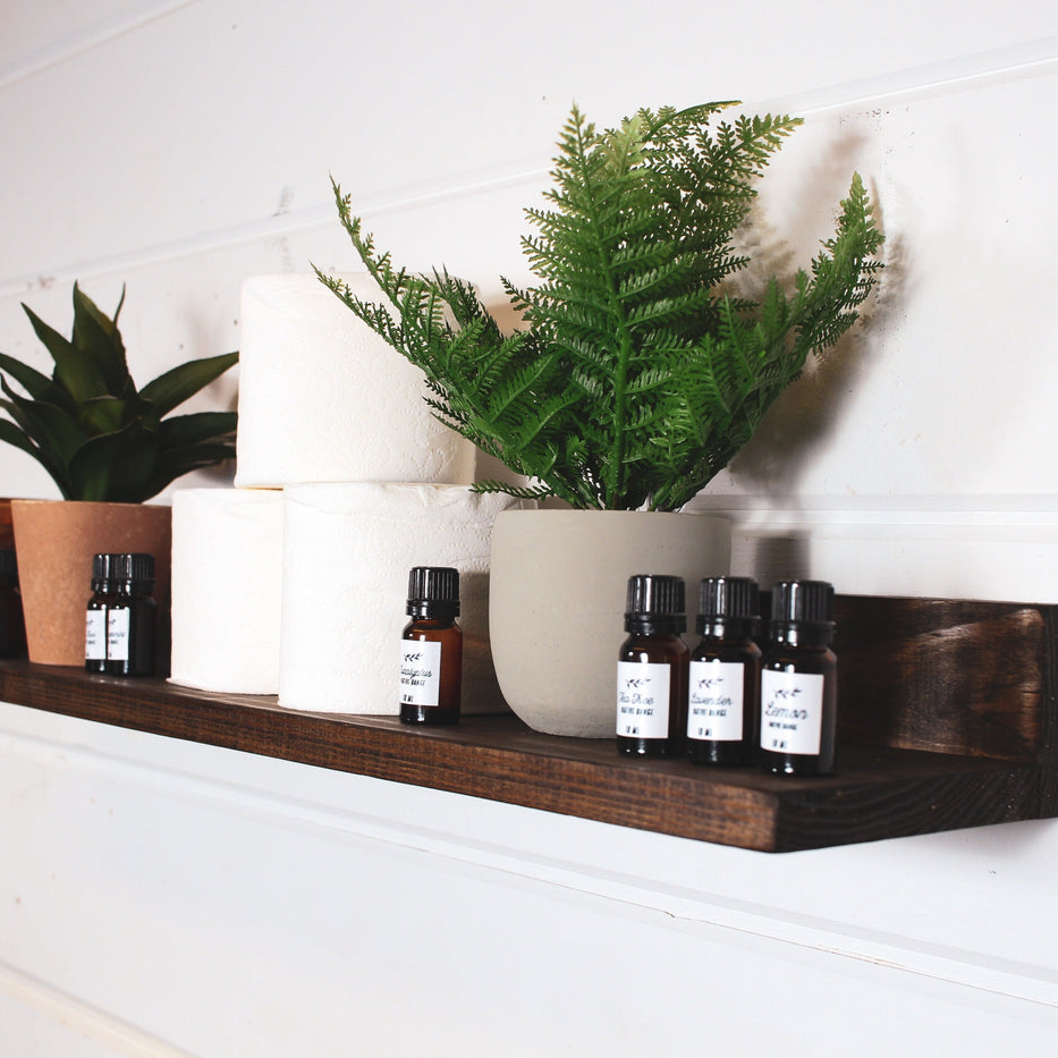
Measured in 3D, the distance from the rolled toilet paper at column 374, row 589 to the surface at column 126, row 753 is 44.6 cm.
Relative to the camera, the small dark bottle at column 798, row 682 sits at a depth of 62.3 cm.
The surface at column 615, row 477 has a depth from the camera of 71.3 cm.
